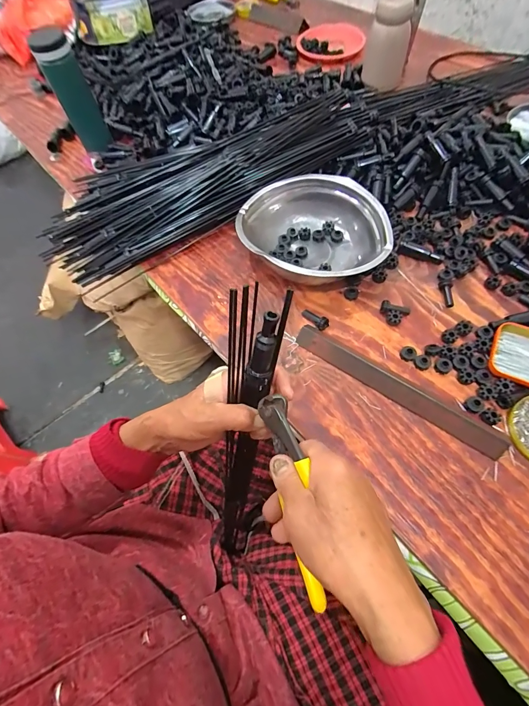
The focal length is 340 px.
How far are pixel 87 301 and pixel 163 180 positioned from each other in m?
0.706

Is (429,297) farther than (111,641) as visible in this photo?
Yes

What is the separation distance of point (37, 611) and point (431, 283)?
0.538 meters

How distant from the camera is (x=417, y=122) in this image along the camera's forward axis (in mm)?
584

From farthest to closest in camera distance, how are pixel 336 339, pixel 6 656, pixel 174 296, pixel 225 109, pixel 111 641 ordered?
pixel 225 109
pixel 174 296
pixel 336 339
pixel 111 641
pixel 6 656

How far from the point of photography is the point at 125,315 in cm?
108.3

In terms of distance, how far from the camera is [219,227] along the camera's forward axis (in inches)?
22.15

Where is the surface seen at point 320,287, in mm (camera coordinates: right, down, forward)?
(82, -97, 495)

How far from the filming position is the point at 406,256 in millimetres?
511

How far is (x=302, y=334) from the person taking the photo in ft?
1.481

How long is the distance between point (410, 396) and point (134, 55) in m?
0.971

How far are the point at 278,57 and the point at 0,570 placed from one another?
1093mm

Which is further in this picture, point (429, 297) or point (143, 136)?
point (143, 136)

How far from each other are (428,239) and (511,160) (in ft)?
0.590

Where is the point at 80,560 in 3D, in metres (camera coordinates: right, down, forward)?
(-0.141, 0.158, 0.258)

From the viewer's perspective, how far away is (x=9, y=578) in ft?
0.645

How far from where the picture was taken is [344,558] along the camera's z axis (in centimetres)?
19.3

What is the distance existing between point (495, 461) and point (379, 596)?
0.275m

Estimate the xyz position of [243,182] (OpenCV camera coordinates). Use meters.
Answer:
(-0.034, -0.281, 0.558)

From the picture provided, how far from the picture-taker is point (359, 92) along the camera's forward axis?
0.723m

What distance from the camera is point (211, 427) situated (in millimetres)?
304

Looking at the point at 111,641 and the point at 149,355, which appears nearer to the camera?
the point at 111,641

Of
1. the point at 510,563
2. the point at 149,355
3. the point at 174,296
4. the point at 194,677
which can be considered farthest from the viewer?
the point at 149,355
